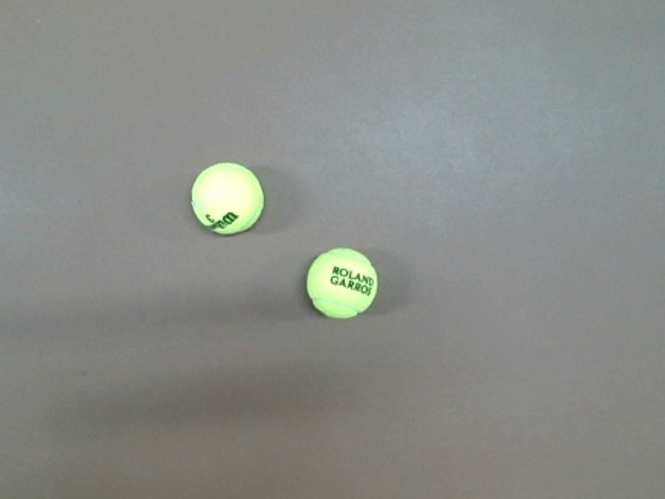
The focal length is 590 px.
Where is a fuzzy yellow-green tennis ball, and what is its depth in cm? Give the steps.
Location: (343, 283)
Edges: (342, 247), (342, 318)
Apparent size = 318 - 247 = 71 px
Real size ≈ 6.6 cm
Depth = focal length * real size / apparent size = 590 * 6.6 / 71 = 54.8 cm
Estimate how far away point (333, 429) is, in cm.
64.0
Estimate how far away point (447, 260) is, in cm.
60.2
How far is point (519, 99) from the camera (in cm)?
57.2
